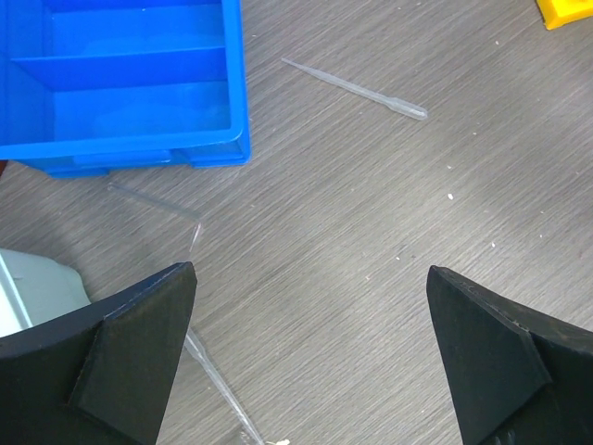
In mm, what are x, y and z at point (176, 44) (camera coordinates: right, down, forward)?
(-119, -176, 402)

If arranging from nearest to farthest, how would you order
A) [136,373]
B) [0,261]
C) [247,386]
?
1. [136,373]
2. [0,261]
3. [247,386]

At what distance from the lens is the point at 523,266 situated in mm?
375

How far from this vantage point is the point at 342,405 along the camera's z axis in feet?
1.181

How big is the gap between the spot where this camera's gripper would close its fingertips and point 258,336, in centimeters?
23.8

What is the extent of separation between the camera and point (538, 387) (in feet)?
0.241

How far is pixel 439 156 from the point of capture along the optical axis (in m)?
0.390

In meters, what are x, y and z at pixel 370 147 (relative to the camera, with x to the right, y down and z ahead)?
(0.073, -0.073, 0.391)

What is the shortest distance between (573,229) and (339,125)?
0.829ft

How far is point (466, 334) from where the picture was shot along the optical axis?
10.9cm

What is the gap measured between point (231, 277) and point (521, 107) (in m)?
0.336

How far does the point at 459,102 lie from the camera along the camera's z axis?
0.397 m

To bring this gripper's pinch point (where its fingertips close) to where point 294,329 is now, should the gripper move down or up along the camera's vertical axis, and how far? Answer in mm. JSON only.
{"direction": "down", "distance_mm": 80}

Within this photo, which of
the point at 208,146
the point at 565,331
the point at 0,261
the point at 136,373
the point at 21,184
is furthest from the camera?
the point at 21,184

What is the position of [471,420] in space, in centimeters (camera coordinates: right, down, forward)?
(4.8, 5.4, 10.7)

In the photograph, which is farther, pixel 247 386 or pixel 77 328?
pixel 247 386

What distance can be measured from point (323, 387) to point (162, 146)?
0.816 feet

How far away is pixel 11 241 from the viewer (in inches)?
15.00

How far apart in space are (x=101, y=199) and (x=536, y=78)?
452 mm

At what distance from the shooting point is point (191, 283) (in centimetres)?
15.0

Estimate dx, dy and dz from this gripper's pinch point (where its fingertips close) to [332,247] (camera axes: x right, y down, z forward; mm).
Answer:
(30, 5, 229)

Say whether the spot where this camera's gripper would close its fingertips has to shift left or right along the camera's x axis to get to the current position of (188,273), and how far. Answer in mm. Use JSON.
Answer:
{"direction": "left", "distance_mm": 43}

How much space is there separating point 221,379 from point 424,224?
236 mm

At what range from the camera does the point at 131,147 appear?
0.306 m

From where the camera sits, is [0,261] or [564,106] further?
[564,106]

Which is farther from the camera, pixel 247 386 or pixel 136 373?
pixel 247 386

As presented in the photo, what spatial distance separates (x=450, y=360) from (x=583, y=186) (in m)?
0.363
